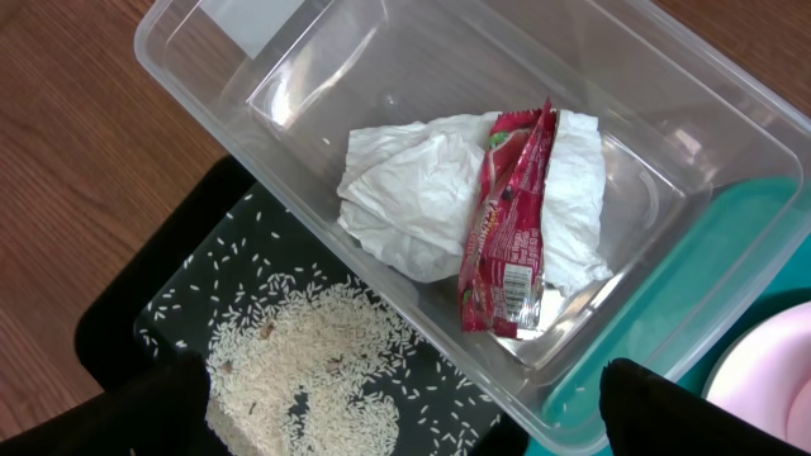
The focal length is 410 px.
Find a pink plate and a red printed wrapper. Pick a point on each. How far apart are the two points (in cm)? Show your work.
Pink plate: at (758, 385), depth ≈ 25.6 cm
Red printed wrapper: at (502, 261), depth ≈ 24.0 cm
Offset in the image plane ≈ 18.4 cm
Depth offset = 25.6 - 24.0 = 1.6 cm
Distance = √(offset in the image plane² + depth offset²) = √(18.4² + 1.6²) = 18.5 cm
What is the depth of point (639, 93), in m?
0.246
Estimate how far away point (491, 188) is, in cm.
23.6
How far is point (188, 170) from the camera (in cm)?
32.5
